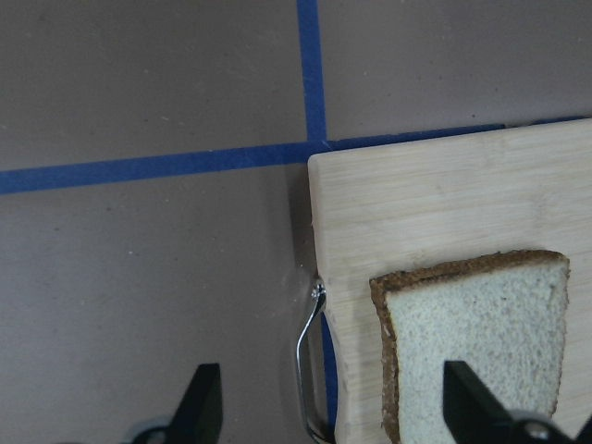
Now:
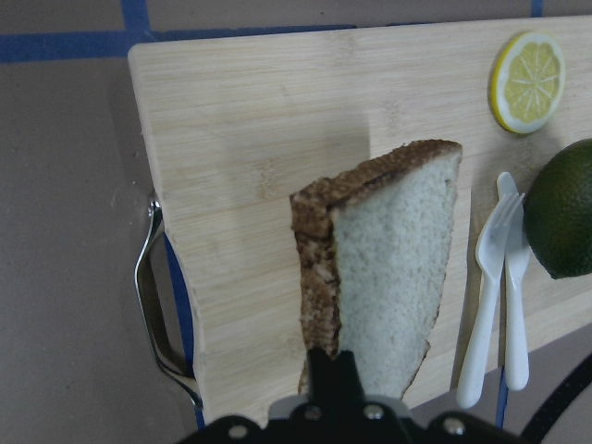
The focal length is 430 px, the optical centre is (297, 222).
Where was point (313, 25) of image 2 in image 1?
[465, 127]
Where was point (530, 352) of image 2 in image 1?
out of view
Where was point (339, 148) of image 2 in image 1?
[486, 239]
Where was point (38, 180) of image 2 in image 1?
[228, 263]
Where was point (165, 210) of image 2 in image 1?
[328, 293]
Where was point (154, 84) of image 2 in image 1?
[330, 188]
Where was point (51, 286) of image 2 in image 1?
[227, 351]
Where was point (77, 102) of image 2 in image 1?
[264, 200]
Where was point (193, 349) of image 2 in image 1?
[336, 417]
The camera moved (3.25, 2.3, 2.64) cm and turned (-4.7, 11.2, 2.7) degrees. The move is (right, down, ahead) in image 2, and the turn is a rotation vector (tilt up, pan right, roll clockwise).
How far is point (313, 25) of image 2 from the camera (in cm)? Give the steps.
Same point in image 1: (465, 127)
Lens distortion: small
Without the rotation = (465, 127) rotated by (4.7, -11.2, -2.7) degrees = (371, 90)
Disparity in y = 90 - 25 = 65 px
Pixels from centre = 90 - 222 = -132 px
Depth = (focal length * move down - pixels from centre * move ahead) / disparity = (430 * 2.3 - (-132) * 2.64) / 65 = (989 - (-348.48)) / 65 = 1337.48 / 65 = 20.6 cm
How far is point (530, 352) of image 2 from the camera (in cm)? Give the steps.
Same point in image 1: out of view, so can't triangulate
Depth ~ 34.9 cm
